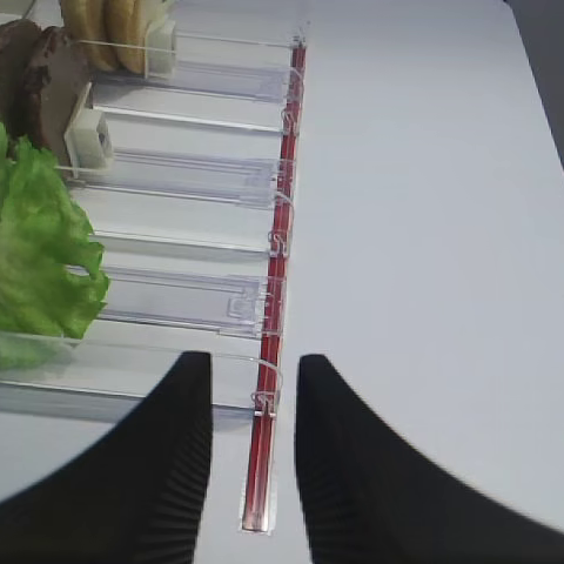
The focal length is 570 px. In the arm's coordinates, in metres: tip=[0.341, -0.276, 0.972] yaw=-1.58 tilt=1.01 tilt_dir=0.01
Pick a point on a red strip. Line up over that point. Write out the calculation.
Red strip: at (260, 464)
Where the gripper would land: (269, 543)
Error right in the picture ≈ -0.004 m
Error up in the picture ≈ 0.036 m
Picture right, in the arm's axes = (cos(yaw), sin(yaw)) = (cos(-1.58), sin(-1.58)) = (-0.009, -1.000)
Picture up, in the arm's axes = (-sin(yaw), cos(yaw)) = (1.000, -0.009)
Move = error right * picture right + error up * picture up = -0.004 * (-0.009, -1.000) + 0.036 * (1.000, -0.009) = (0.036, 0.004) m
Goal = tip + move = (0.341, -0.276) + (0.036, 0.004) = (0.377, -0.272) m
Distance to move = sqrt(0.036^2 + 0.004^2) = 0.036 m
Lined up to begin with (within 0.02 m)? 0.036 >= 0.02, so no
